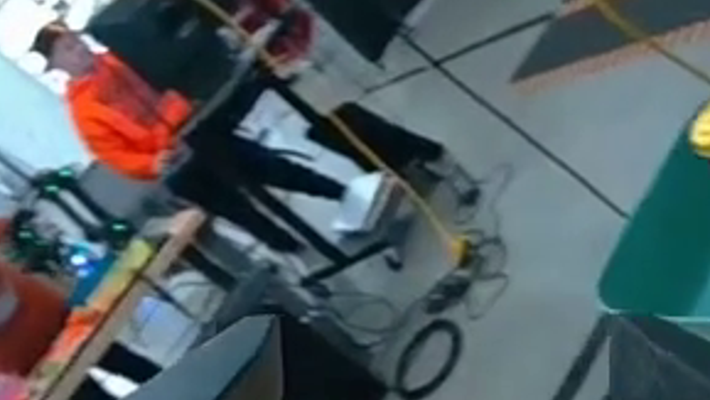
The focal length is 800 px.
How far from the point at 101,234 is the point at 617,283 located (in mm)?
2620

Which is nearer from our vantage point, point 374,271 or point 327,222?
point 374,271

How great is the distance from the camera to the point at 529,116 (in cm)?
318.6

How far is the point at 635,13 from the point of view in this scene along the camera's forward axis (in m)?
3.010

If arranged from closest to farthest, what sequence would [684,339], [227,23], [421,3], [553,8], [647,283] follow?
[684,339] < [647,283] < [227,23] < [553,8] < [421,3]

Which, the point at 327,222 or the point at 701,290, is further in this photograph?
the point at 327,222

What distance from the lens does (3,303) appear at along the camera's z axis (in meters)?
2.847

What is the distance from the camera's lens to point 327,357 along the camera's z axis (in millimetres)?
2551

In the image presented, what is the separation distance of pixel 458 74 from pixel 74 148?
1.976 m

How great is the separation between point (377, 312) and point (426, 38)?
8.251ft

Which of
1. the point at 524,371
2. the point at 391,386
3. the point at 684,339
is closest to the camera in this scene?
the point at 684,339

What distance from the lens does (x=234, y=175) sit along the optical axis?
3.366 meters

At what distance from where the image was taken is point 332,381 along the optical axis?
2.551 meters

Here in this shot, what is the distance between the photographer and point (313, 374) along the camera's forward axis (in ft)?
8.280

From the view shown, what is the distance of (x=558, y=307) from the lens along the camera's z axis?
7.201ft

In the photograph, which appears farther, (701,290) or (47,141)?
(47,141)

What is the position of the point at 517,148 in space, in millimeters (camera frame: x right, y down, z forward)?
(630, -200, 3100)

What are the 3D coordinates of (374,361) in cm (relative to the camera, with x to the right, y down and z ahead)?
(6.9, 57.6, 281.5)

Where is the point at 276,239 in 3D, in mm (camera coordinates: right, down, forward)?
(-348, 175, 3536)

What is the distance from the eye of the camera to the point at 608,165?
2.496 meters

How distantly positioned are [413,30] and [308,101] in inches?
82.82

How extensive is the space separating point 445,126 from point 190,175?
4.174 ft

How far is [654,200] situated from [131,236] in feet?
8.126
